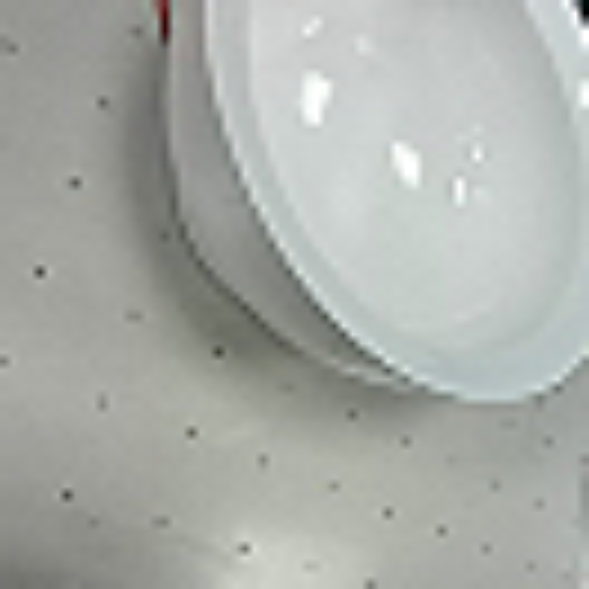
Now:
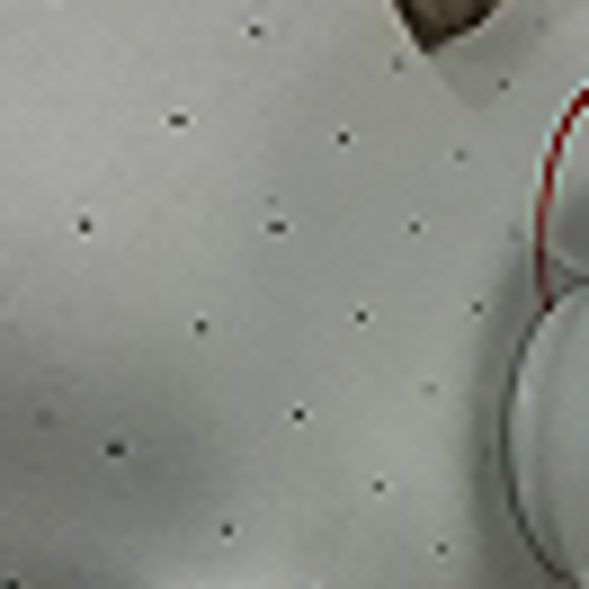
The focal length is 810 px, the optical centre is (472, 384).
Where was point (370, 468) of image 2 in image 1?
[24, 251]
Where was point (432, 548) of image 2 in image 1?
[121, 312]
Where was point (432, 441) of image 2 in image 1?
[90, 223]
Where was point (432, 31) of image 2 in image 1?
out of view
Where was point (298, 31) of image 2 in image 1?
out of view
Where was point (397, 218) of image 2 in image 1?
out of view
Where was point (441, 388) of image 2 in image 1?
[85, 176]
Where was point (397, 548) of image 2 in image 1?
[78, 315]
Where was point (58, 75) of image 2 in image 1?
out of view
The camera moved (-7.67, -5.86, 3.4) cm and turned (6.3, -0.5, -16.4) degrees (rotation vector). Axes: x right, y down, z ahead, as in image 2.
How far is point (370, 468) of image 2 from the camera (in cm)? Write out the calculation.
Match in image 1: (24, 251)
Lens distortion: small
Corrected for the turn = (24, 251) rotated by (-6.3, 0.5, 16.4) degrees = (84, 224)
Parallax in x = 84 − 370 = -286 px
Pixels from centre = 84 − 472 = -388 px
Depth = (focal length × move right − pixels from centre × move ahead) ÷ parallax = (810 × (-7.67) − (-388) × 3.4) ÷ (-286) = (-6212.7 − (-1319.2)) ÷ (-286) = -4893.5 ÷ (-286) = 17.1 cm
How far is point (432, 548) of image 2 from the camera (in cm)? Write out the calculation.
Match in image 1: (121, 312)
Lens distortion: small
Corrected for the turn = (121, 312) rotated by (-6.3, 0.5, 16.4) degrees = (154, 306)
Parallax in x = 154 − 432 = -278 px
Pixels from centre = 154 − 472 = -318 px
Depth = (focal length × move right − pixels from centre × move ahead) ÷ parallax = (810 × (-7.67) − (-318) × 3.4) ÷ (-278) = (-6212.7 − (-1081.2)) ÷ (-278) = -5131.5 ÷ (-278) = 18.5 cm
